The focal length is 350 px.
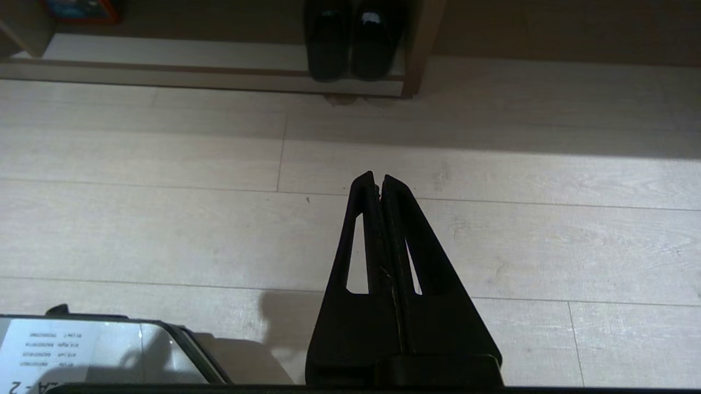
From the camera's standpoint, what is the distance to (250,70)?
75.7cm

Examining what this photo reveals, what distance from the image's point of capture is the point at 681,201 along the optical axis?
0.76 meters

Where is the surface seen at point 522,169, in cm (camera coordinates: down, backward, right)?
(-6.0, -76.8, 37.7)

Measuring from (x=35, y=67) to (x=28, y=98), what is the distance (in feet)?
0.25

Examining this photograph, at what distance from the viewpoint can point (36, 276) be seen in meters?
0.65

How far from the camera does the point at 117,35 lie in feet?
2.53

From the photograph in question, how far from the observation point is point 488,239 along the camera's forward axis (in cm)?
70.7

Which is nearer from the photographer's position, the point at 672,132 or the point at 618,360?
the point at 618,360

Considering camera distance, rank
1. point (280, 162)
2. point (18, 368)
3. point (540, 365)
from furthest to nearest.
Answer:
1. point (280, 162)
2. point (540, 365)
3. point (18, 368)

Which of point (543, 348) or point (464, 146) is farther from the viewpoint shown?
point (464, 146)

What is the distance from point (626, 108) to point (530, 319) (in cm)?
58.1

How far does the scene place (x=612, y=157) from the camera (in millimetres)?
785

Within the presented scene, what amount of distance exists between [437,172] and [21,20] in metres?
0.90

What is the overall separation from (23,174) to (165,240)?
13.66 inches

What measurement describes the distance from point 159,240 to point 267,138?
11.88 inches

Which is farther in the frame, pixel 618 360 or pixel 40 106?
pixel 40 106

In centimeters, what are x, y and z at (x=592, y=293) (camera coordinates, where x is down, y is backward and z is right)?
(19.0, -67.5, 47.1)

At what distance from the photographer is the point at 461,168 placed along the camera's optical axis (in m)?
0.76

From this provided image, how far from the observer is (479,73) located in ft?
2.81

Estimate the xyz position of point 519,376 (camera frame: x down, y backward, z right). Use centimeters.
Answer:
(31.9, -61.4, 30.0)

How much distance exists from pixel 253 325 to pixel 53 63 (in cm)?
70.9

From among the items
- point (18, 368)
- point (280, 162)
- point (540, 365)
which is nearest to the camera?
point (18, 368)

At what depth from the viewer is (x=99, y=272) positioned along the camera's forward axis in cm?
65.6
